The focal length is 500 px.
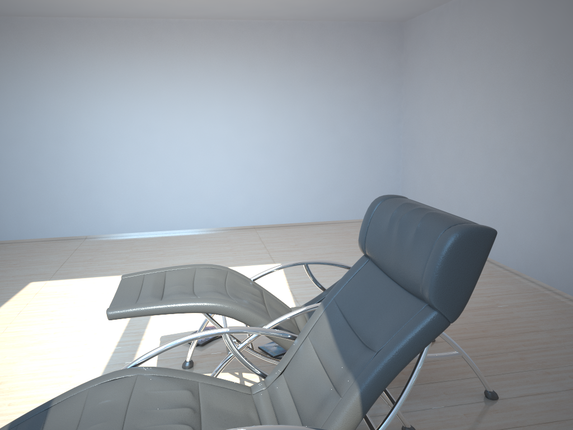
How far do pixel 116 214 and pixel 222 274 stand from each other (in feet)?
14.6

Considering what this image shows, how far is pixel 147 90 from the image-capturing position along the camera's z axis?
6762mm

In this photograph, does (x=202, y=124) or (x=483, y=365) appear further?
(x=202, y=124)

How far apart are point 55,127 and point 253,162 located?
8.87 ft

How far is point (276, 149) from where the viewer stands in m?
7.24

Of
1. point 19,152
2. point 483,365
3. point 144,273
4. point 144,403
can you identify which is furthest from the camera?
point 19,152

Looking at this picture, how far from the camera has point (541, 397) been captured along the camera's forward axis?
284 cm

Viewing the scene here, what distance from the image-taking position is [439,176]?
6477 millimetres

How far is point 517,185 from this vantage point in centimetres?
493

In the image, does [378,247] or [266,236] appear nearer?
[378,247]

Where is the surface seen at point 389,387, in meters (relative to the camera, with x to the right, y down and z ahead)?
(0.62, 1.04, 2.98)

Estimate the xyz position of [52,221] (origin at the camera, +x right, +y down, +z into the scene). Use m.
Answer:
(-3.23, 0.09, 6.85)

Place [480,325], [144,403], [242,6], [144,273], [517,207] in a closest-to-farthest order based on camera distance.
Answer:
[144,403] → [144,273] → [480,325] → [517,207] → [242,6]

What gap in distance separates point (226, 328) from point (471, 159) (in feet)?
14.3

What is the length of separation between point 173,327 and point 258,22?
4649 mm

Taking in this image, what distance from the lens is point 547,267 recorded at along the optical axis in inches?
180

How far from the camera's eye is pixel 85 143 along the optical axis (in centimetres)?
674

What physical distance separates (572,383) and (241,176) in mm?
5104

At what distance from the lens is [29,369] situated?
3.29 meters

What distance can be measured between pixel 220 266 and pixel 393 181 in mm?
5072

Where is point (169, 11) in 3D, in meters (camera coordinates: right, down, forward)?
(-1.46, -2.54, 6.20)

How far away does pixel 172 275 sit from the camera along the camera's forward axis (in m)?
2.94

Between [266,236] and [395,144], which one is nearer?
[266,236]
